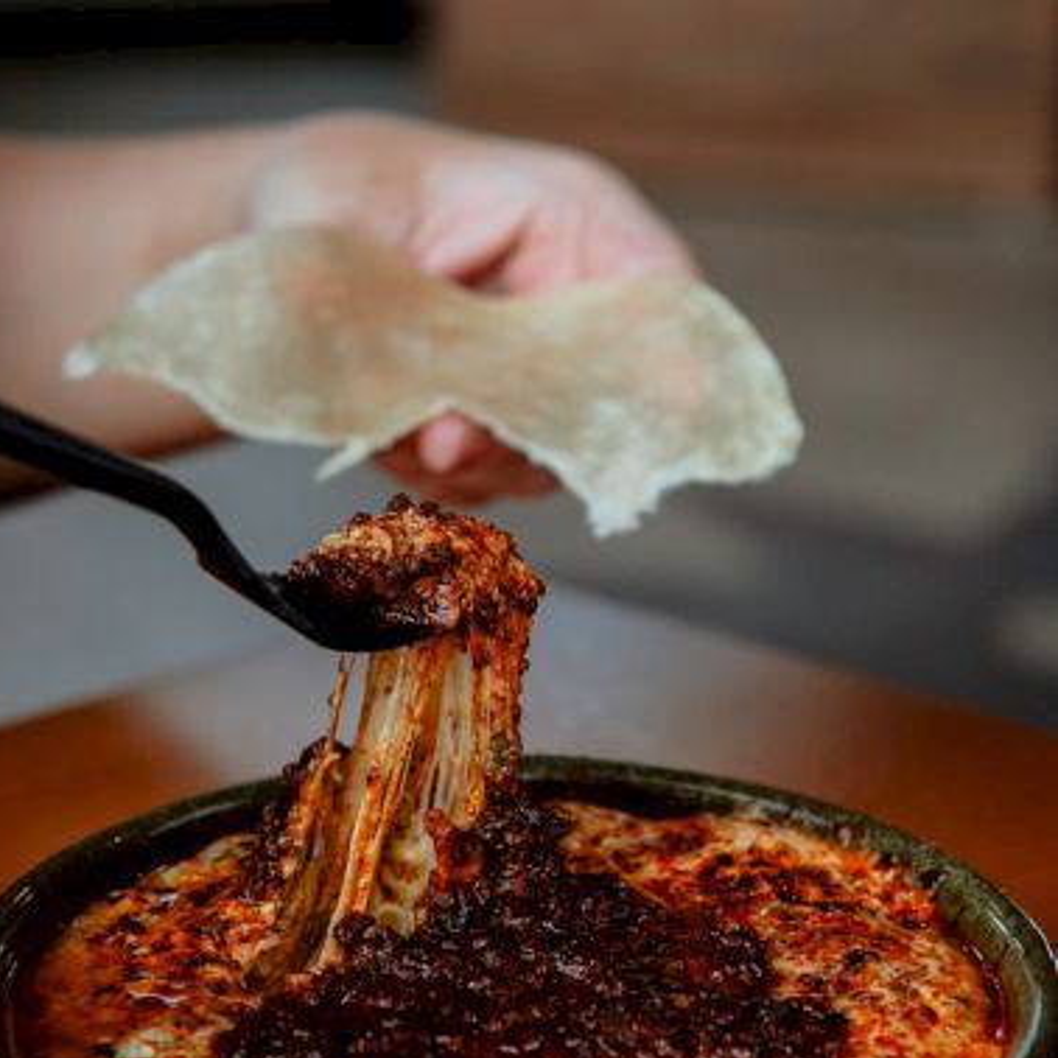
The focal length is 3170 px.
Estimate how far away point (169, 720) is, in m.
0.615
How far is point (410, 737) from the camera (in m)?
0.495
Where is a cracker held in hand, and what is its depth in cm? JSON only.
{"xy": [460, 356], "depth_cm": 62.6}
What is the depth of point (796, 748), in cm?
59.9
